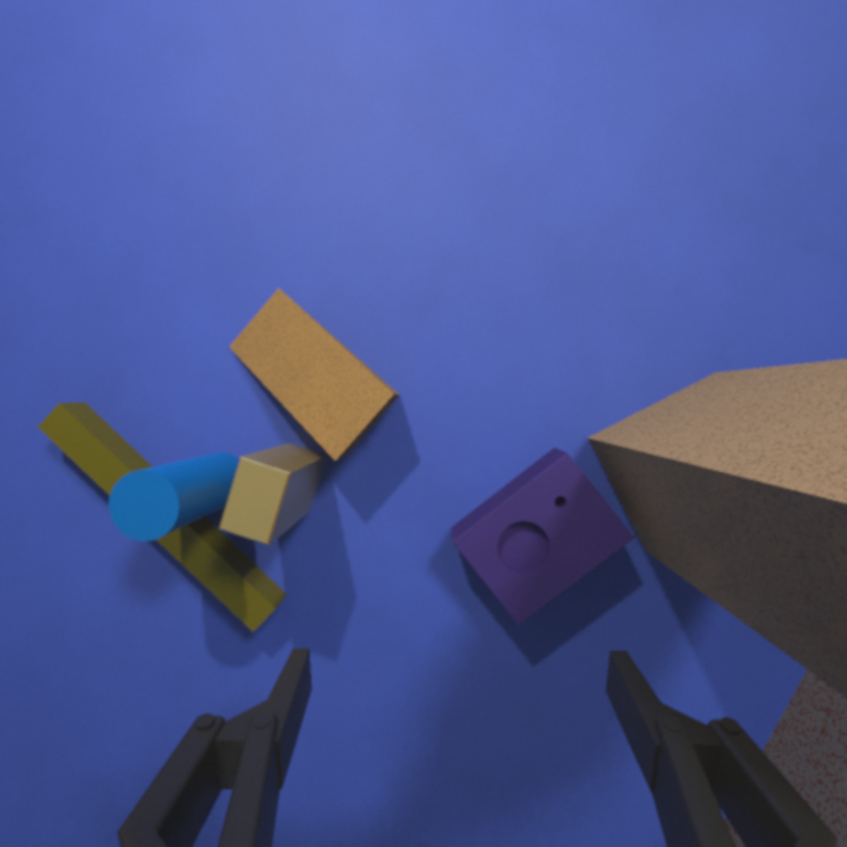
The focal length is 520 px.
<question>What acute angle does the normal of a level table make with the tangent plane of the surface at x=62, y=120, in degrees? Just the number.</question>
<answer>90</answer>
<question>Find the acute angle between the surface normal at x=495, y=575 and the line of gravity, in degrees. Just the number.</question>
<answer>0</answer>
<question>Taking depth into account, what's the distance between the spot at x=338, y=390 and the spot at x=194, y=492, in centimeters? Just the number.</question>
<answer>8.0</answer>
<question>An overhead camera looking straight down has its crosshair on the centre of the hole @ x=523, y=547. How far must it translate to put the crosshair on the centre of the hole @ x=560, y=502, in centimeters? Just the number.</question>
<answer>2.8</answer>
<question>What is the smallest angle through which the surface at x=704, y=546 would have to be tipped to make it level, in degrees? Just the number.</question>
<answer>90</answer>
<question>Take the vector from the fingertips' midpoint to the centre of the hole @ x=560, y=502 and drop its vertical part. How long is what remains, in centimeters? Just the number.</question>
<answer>6.5</answer>
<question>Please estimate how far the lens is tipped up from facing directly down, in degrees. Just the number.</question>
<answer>3</answer>
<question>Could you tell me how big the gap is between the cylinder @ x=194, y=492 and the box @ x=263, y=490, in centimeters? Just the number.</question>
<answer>1.6</answer>
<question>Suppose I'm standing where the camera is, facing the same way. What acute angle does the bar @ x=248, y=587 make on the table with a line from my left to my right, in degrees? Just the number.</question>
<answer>44</answer>
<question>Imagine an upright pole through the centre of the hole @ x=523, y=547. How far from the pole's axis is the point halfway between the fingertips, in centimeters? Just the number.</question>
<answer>3.8</answer>
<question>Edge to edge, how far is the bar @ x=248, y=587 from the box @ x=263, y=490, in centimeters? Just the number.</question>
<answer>3.4</answer>
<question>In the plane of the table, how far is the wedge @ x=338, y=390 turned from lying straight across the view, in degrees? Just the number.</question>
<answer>41</answer>
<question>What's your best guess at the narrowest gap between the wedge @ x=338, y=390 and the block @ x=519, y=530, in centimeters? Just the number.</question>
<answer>6.9</answer>
